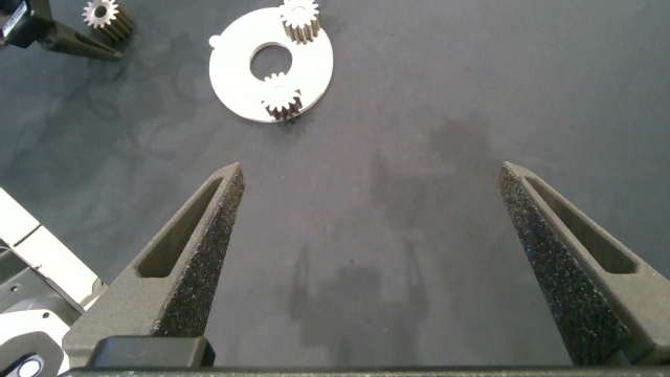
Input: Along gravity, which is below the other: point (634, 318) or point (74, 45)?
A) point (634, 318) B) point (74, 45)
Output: B) point (74, 45)
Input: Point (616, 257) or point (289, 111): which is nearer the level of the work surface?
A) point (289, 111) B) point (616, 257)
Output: A) point (289, 111)
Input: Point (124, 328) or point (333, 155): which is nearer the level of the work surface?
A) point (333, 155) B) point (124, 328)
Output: A) point (333, 155)
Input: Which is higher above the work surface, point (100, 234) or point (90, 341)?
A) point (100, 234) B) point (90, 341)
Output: B) point (90, 341)
